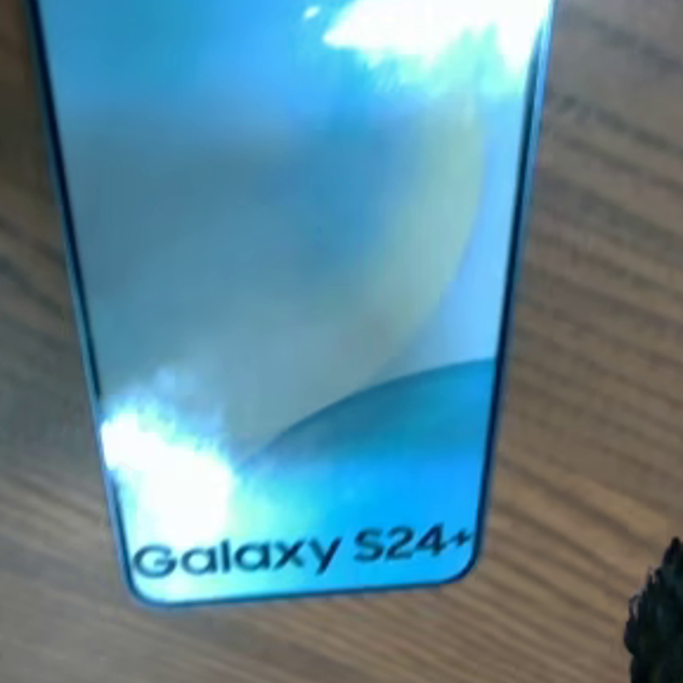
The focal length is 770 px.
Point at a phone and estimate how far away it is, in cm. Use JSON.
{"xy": [289, 235], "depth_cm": 12.5}
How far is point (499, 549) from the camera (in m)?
0.18
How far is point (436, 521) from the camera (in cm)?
15.7
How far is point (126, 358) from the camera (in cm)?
13.3
